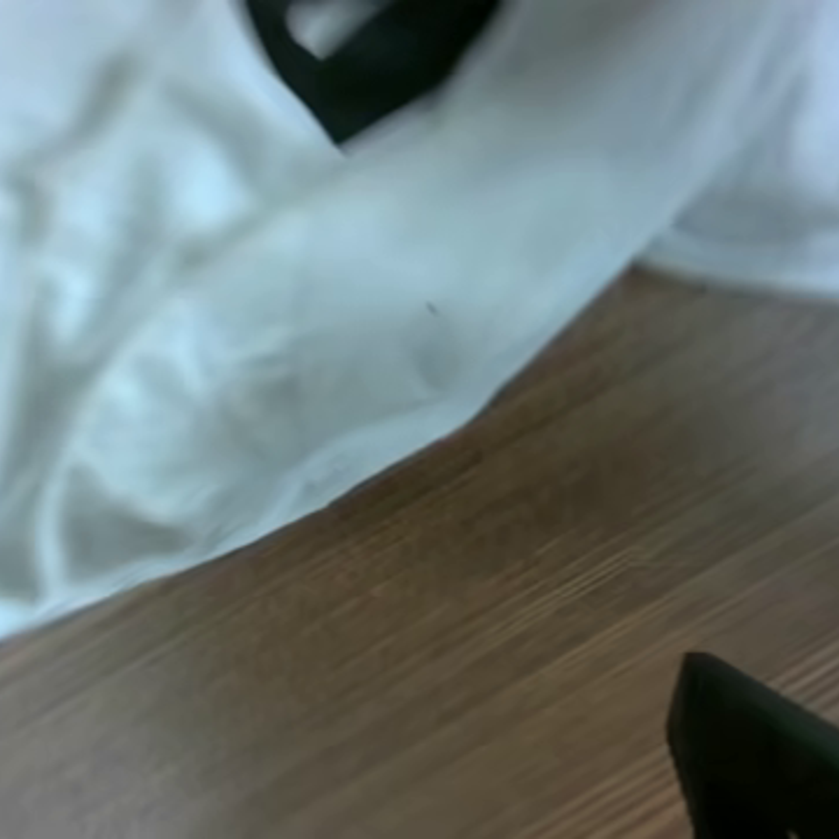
how far to the white fabric located at (171, 311) from the fingertips
[cm] 9.7 centimetres
